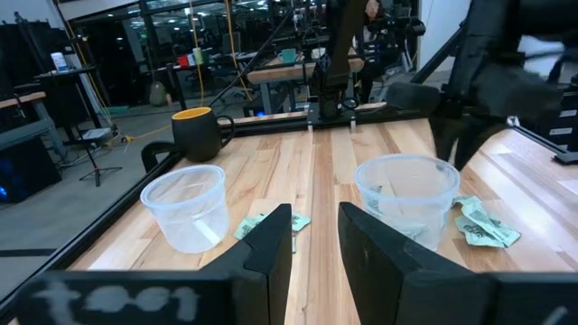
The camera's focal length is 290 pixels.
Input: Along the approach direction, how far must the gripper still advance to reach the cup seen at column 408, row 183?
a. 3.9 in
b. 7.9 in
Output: b
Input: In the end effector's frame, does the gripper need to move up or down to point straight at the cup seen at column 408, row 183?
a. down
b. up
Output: a
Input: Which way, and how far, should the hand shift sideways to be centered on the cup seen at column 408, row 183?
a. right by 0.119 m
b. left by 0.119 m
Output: a
